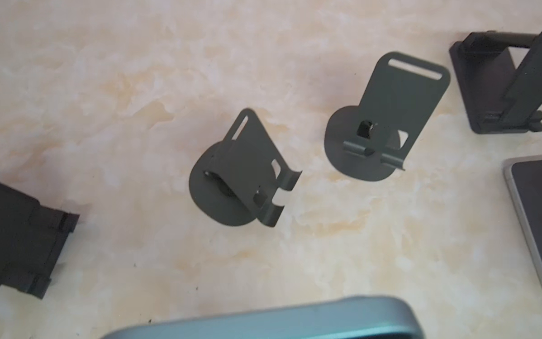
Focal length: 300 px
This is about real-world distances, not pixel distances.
Euclidean the spot at (x=538, y=134)–the spot at (x=409, y=121) ... 217 millimeters
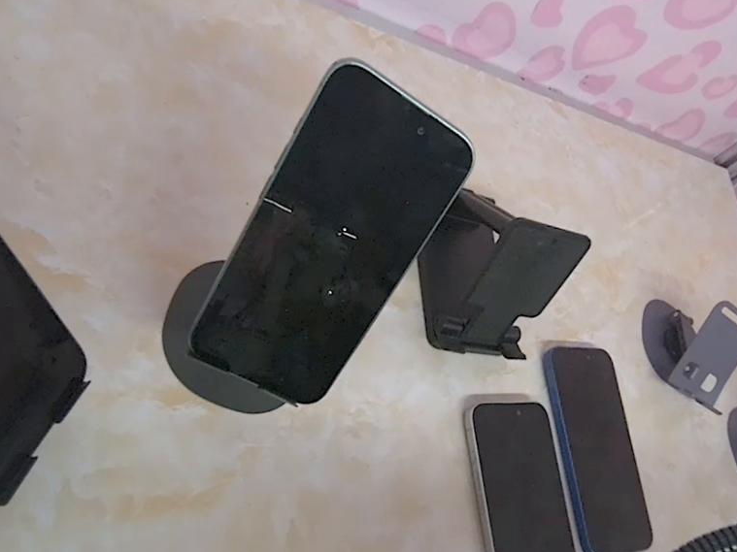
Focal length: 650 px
Euclidean the spot at (x=112, y=115)–the spot at (x=28, y=45) ... 54 millimeters
